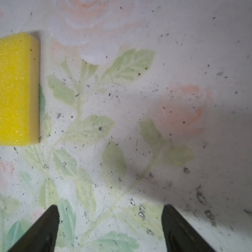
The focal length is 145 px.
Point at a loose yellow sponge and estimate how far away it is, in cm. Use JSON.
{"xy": [9, 89], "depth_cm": 15.8}
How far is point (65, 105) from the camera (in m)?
0.16
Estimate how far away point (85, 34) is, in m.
0.15
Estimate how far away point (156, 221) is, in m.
0.13
